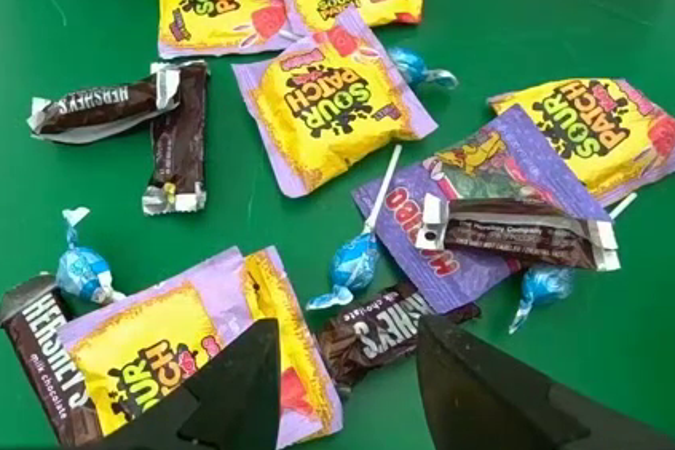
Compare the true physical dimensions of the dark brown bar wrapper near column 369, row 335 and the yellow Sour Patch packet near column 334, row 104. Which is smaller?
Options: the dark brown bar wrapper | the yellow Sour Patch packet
the dark brown bar wrapper
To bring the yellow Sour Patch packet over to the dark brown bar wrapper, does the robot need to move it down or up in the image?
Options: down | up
down
